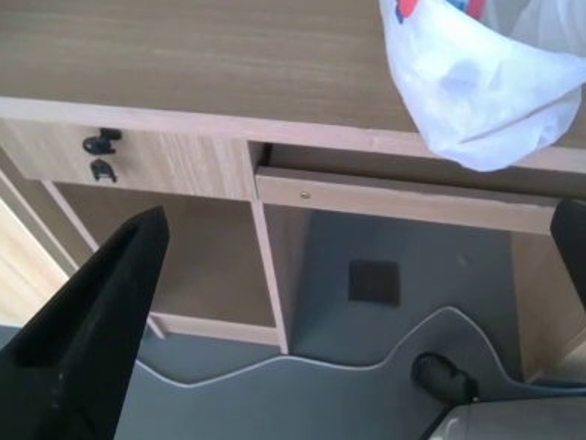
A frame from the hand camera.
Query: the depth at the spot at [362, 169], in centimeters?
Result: 52.8 centimeters.
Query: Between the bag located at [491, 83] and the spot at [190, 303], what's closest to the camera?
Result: The bag located at [491, 83].
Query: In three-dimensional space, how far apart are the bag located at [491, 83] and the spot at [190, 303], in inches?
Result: 27.7 inches.
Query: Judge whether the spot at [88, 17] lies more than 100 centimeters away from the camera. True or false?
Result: False.
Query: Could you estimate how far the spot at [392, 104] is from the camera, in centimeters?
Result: 43.6 centimeters.
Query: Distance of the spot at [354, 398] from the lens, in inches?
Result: 36.0 inches.
